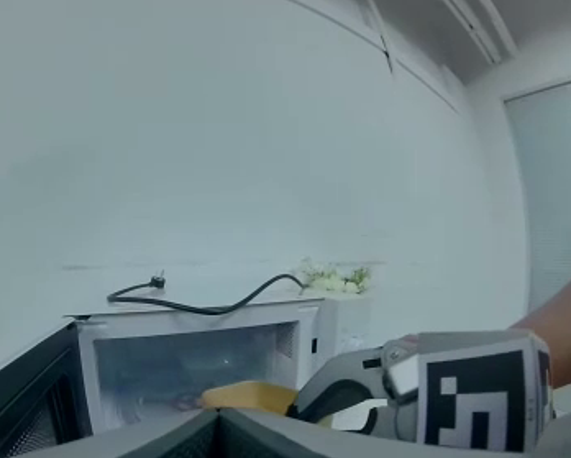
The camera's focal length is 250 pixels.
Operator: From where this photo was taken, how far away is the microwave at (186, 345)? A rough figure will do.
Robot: 19 inches.
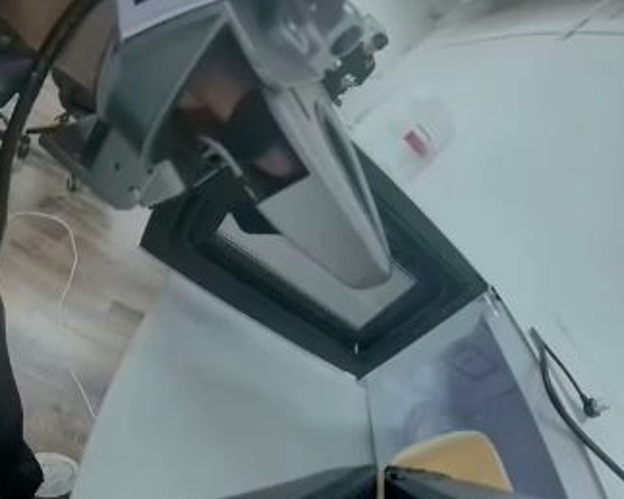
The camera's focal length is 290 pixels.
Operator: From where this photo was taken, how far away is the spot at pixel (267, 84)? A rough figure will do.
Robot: 4 inches.
